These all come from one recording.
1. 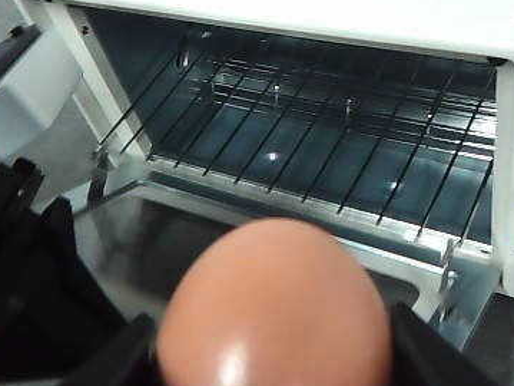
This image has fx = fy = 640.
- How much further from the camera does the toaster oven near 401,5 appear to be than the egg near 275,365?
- 0.189 m
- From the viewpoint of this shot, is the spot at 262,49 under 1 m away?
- Yep
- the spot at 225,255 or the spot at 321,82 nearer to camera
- The spot at 225,255
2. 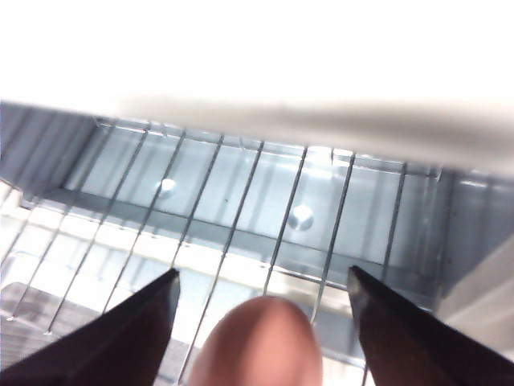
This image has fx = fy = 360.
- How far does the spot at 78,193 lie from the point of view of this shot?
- 0.264 m
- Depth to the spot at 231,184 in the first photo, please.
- 0.456 m
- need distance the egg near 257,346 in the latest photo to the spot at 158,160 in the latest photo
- 0.181 m
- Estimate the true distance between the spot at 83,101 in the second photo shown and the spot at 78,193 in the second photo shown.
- 0.212 m
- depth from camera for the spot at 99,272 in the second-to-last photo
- 0.496 m
